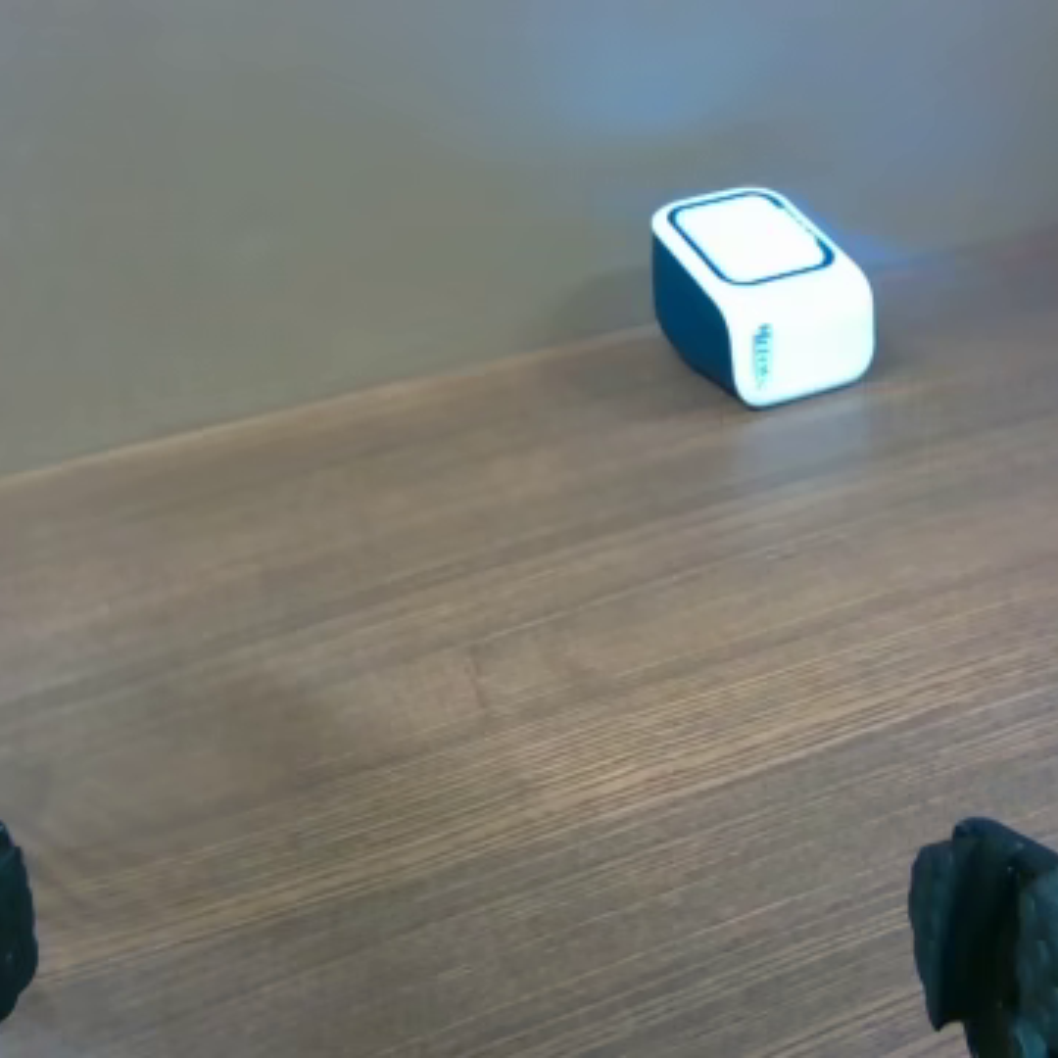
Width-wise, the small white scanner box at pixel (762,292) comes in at 4.5 in.
